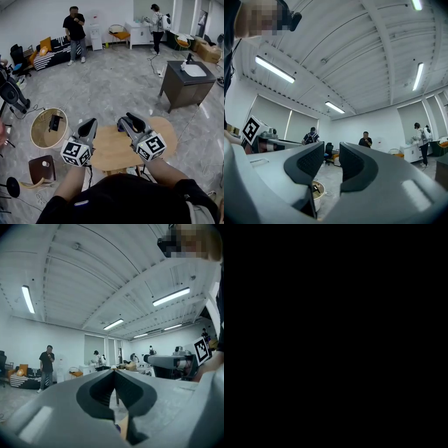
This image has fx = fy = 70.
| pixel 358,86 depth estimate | 2.06m |
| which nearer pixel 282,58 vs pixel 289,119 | Pixel 282,58 |
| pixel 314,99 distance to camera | 2.73m |
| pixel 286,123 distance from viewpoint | 2.59m |
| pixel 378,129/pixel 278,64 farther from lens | Pixel 378,129 |
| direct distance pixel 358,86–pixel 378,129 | 2.22m |
